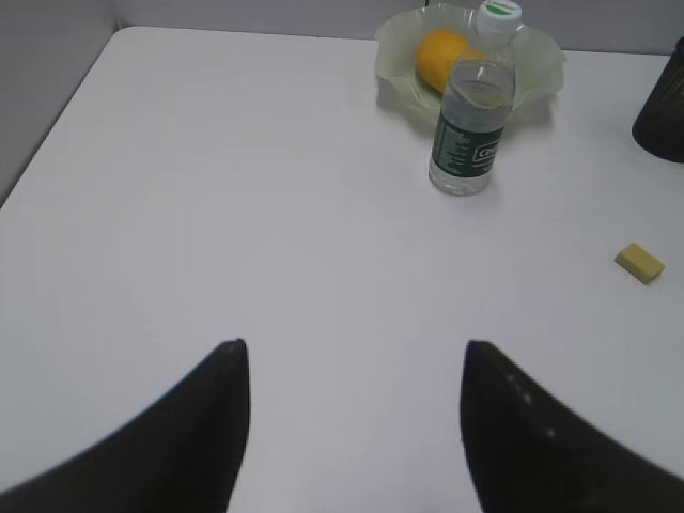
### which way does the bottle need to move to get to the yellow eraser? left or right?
right

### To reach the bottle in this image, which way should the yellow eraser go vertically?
up

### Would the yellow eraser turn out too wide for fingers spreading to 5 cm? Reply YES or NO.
NO

